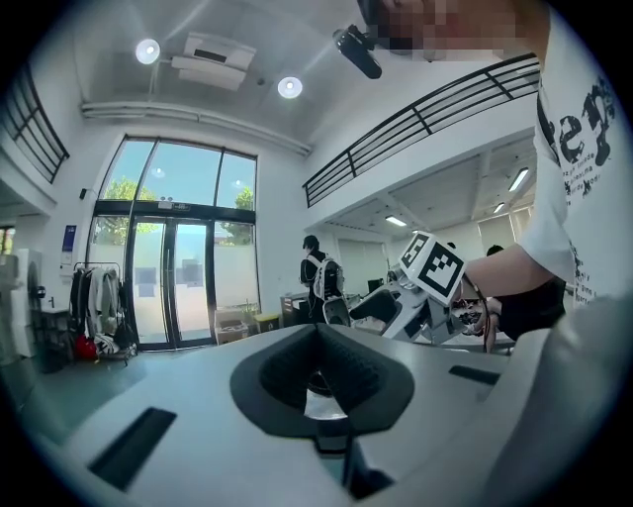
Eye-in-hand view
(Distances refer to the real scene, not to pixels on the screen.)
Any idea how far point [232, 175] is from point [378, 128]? about 12.6 feet
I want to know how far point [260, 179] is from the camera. about 12.4 feet
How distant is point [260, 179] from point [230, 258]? about 7.5 feet
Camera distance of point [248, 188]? about 12.5 feet
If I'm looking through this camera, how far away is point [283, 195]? about 13.6 feet
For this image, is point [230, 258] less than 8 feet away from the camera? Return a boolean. false
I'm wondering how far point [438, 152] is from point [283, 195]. about 12.5 feet
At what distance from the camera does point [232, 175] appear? about 11.7 feet
